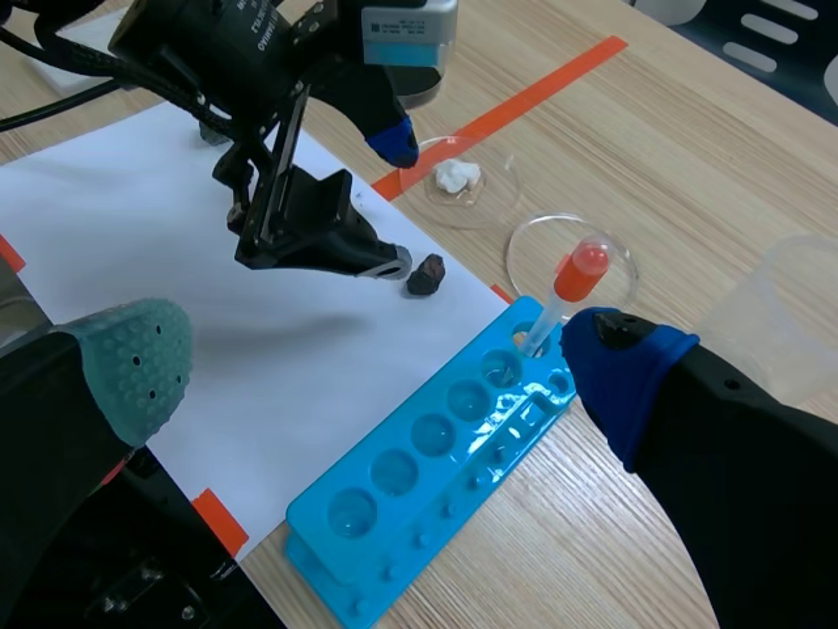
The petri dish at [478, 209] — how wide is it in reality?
3.6 inches

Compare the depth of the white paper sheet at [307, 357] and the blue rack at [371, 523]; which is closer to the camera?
The blue rack

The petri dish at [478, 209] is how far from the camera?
14.7 inches

